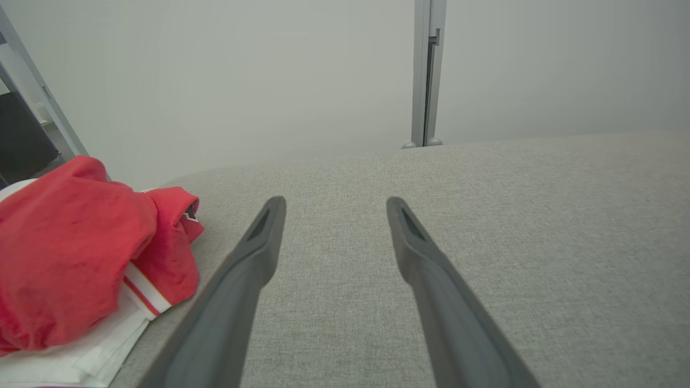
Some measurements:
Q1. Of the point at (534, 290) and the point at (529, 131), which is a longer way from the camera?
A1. Between the point at (529, 131) and the point at (534, 290), the one that lies farther from the camera is the point at (529, 131).

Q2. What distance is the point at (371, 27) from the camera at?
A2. The camera sees the point at (371, 27) at a depth of 565mm.

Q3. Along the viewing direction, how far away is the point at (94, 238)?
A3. The point at (94, 238) lies at roughly 163mm from the camera.

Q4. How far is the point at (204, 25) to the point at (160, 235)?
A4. In the real scene, the point at (204, 25) and the point at (160, 235) are separated by 573mm, point to point.

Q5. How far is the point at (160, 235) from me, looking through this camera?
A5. The z-distance from the camera to the point at (160, 235) is 203mm.

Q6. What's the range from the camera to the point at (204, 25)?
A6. The depth at the point at (204, 25) is 577mm.

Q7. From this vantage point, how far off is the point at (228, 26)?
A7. Looking through the camera, the point at (228, 26) is about 577mm away.

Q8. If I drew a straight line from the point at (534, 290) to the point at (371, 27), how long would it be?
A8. Between the point at (534, 290) and the point at (371, 27), the distance is 570mm.

